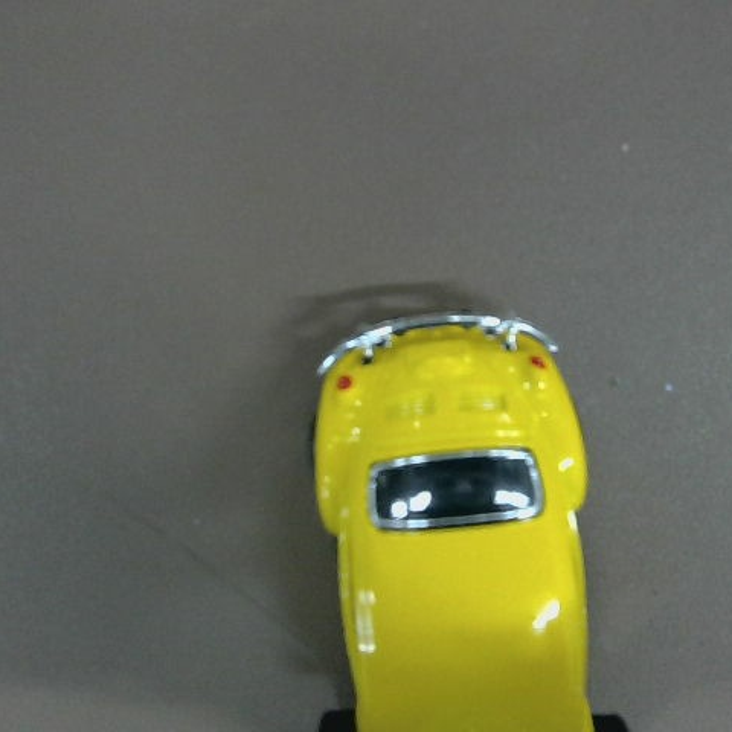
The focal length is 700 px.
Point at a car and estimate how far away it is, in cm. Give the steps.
Location: (449, 438)
Edges: (326, 527), (577, 520)
Span in the image = √((577 - 326)² + (527 - 520)²) = 251 px
Real span ≈ 4.0 cm
Depth = focal length · real span / span in the image = 700 · 4.0 / 251 = 11.2 cm
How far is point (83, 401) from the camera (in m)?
0.135
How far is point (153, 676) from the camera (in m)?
0.150
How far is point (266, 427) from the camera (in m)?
0.136
